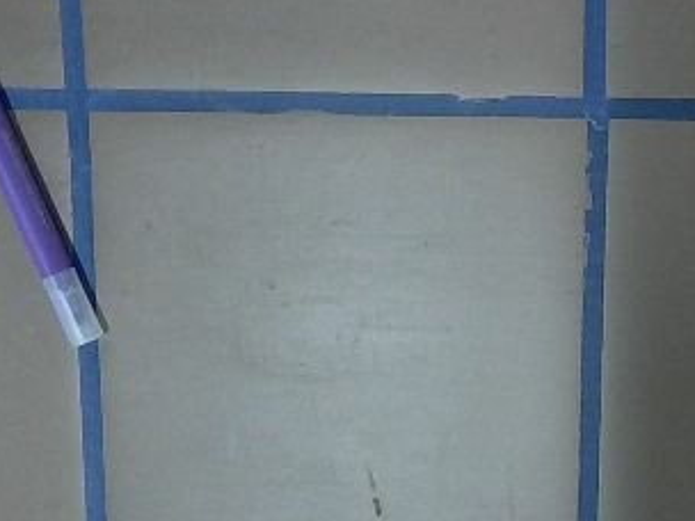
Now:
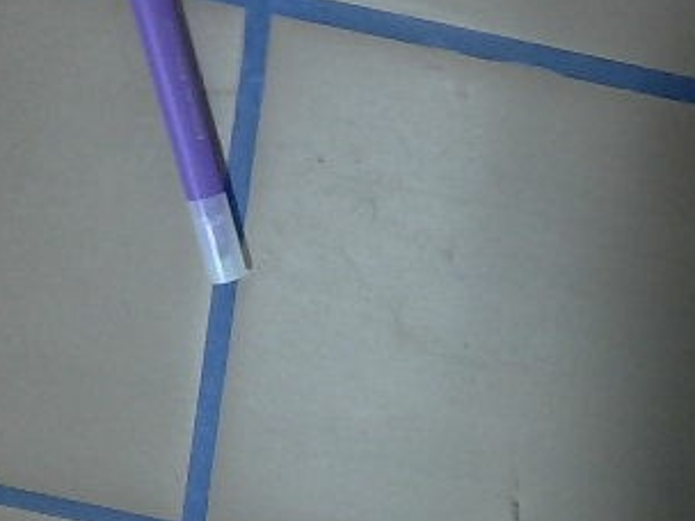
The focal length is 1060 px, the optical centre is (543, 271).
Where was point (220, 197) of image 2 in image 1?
[69, 271]
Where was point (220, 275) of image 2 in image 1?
[79, 338]
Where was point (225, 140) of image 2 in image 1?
[67, 224]
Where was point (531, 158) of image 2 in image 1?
[324, 189]
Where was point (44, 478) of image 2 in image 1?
out of view
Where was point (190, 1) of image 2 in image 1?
[21, 113]
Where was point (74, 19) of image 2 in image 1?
out of view
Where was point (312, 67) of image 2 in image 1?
[128, 148]
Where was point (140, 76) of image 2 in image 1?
out of view
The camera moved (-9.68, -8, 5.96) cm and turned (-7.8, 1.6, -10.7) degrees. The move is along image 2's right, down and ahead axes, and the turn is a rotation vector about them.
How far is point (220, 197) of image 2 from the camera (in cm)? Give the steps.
In image 1: (69, 271)
Lens distortion: small
With the camera's turn undone = (69, 271) rotated by (7.8, -1.6, 10.7) degrees = (48, 32)
Parallax in x = 48 − 220 = -172 px
Pixels from centre = 48 − 543 = -495 px
Depth = (focal length × move right − pixels from centre × move ahead) / parallax = (1060 × (-9.68) − (-495) × 5.96) / (-172) = (-10260.8 − (-2950.2)) / (-172) = -7310.6 / (-172) = 42.5 cm
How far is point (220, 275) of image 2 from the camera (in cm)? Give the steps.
In image 1: (79, 338)
Lens distortion: small
With the camera's turn undone = (79, 338) rotated by (7.8, -1.6, 10.7) degrees = (49, 102)
Parallax in y = 102 − 275 = -173 px
Pixels from centre = 102 − 271 = -169 px
Depth = (focal length × move down − pixels from centre × move ahead) / parallax = (1060 × (-8) − (-169) × 5.96) / (-173) = (-8480 − (-1007.24)) / (-173) = -7472.76 / (-173) = 43.2 cm
